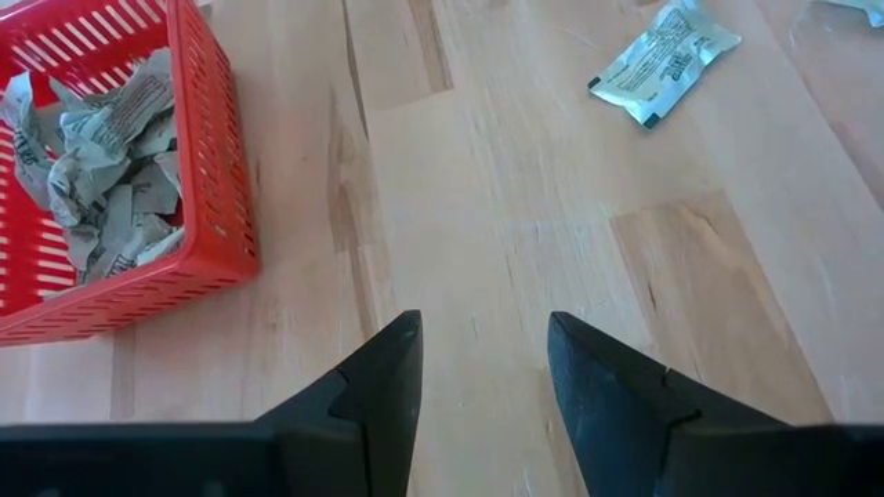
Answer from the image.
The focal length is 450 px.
To center on the red basket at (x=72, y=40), the arm must translate left.
Relative to where the jaws point in the wrist view, the red basket is 3 in up.
Along the tool axis, the red basket sits beyond the tool tip by 5 in.
